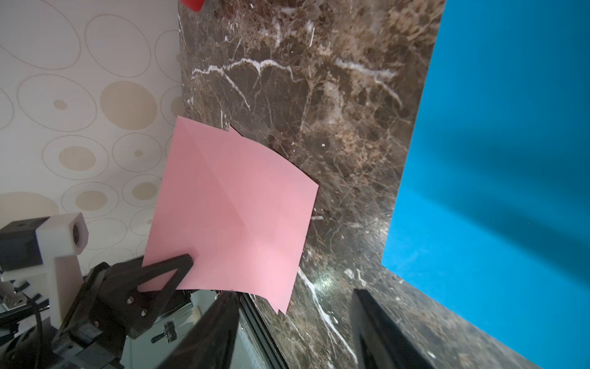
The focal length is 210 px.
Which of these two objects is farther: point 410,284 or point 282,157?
point 282,157

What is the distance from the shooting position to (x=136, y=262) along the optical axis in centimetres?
20.1

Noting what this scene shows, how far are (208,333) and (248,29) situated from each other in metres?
0.260

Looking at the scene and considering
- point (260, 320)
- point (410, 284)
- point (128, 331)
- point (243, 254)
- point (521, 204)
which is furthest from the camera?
point (260, 320)

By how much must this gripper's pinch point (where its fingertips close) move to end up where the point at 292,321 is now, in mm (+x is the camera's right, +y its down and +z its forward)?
(-1, 112, 166)

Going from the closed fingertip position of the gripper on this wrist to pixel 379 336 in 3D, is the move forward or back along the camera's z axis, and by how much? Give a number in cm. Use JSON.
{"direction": "back", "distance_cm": 2.9}

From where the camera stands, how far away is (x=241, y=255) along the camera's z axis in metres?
0.267

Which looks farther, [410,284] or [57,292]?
[57,292]

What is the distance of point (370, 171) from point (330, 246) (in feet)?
0.251

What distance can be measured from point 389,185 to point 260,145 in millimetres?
153

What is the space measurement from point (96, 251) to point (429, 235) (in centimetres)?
80.0

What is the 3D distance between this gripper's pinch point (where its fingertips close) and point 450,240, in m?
0.092

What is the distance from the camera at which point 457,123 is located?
10.4 centimetres

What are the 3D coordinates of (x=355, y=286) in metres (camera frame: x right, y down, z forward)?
(0.052, 0.080, 0.173)

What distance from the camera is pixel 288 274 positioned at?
0.247 metres

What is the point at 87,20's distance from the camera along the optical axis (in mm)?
378

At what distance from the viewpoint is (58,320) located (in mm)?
165

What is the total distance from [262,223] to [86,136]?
18.94 inches

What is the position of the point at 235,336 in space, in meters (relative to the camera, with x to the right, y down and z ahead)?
(-0.024, 0.060, 0.087)

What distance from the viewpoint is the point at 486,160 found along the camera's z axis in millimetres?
98

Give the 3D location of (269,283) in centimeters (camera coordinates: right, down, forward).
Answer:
(-3.2, 12.6, 28.1)

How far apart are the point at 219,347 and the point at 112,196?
2.141 feet

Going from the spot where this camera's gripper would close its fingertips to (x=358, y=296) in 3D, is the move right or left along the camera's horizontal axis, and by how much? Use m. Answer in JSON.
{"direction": "right", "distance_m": 0.027}

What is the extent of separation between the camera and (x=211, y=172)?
0.223m

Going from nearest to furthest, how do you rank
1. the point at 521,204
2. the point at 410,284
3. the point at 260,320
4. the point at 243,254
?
1. the point at 521,204
2. the point at 410,284
3. the point at 243,254
4. the point at 260,320

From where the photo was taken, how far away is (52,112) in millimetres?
406

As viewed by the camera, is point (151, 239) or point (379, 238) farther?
point (151, 239)
